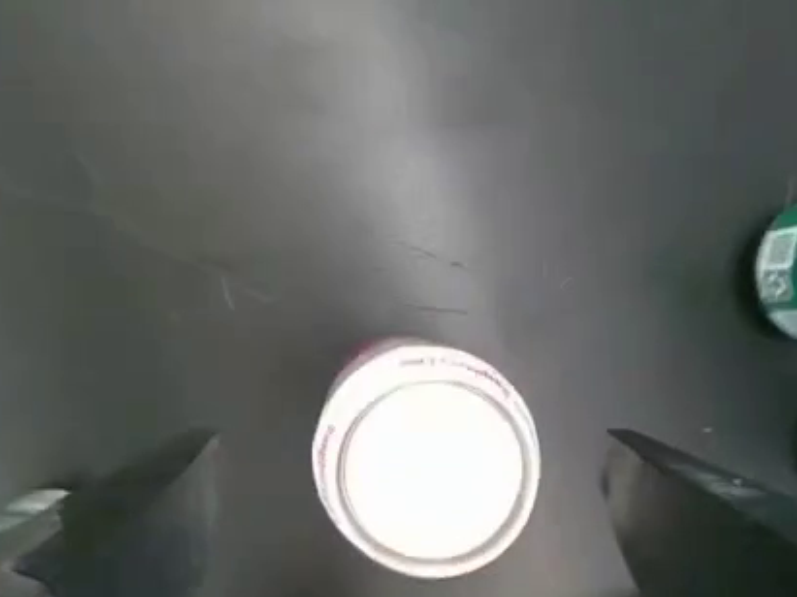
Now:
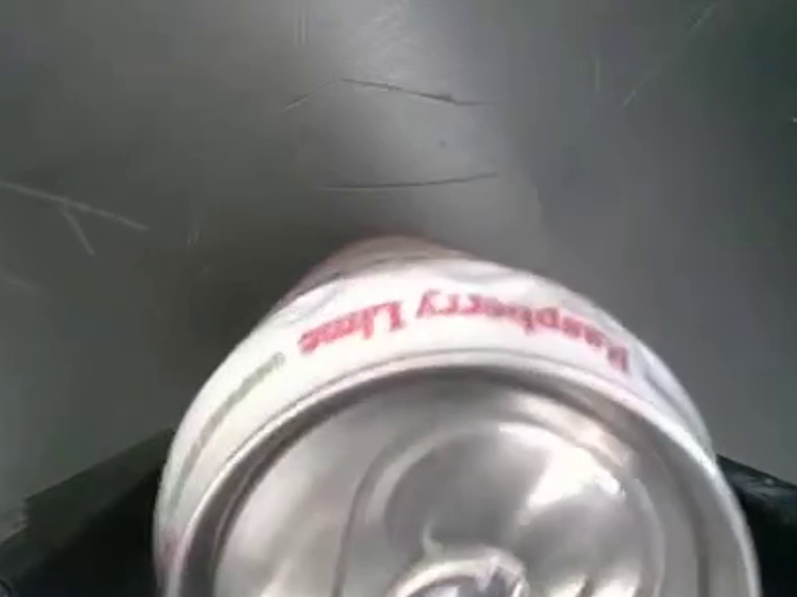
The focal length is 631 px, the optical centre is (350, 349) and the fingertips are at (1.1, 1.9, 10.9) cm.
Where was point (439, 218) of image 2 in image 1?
[443, 331]
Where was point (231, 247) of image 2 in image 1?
[317, 324]
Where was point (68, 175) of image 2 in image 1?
[234, 263]
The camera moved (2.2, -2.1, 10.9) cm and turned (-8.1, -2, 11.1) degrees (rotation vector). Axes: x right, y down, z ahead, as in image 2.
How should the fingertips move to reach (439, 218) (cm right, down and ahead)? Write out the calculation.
Same point in image 1: (443, 331)
Lens distortion: small, but the point shifts too little to triangulate reliably
Depth ≈ 17.0 cm
Right of the camera = (x − centre x) × depth / focal length = (439 − 350) × 17.0 / 631 = 2.4 cm
Down from the camera = (y − centre y) × depth / focal length = (218 − 349) × 17.0 / 631 = -3.5 cm
From the fingertips = (right, down, depth) − fingertips = (2.4, -3.5, 17.0) − (1.1, 1.9, 10.9) = (1.3, -5.4, 6.1) cm
Between the fingers? no
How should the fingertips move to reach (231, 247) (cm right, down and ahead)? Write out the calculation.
Same point in image 1: (317, 324)
Lens distortion: small
Corrected for the turn = (317, 324) rotated by (8.1, 2, -11.1) degrees = (326, 239)
Parallax in x = 326 − 231 = 95 px
Pixels from centre = 326 − 350 = -24 px
Depth = (focal length × move right − pixels from centre × move ahead) / parallax = (631 × 2.2 − (-24) × 10.9) / 95 = (1388.2 − (-261.6)) / 95 = 1649.8 / 95 = 17.4 cm
Right of the camera = (x − centre x) × depth / focal length = (231 − 350) × 17.4 / 631 = -3.3 cm
Down from the camera = (y − centre y) × depth / focal length = (247 − 349) × 17.4 / 631 = -2.8 cm
From the fingertips = (right, down, depth) − fingertips = (-3.3, -2.8, 17.4) − (1.1, 1.9, 10.9) = (-4.4, -4.7, 6.5) cm
Between the fingers? no
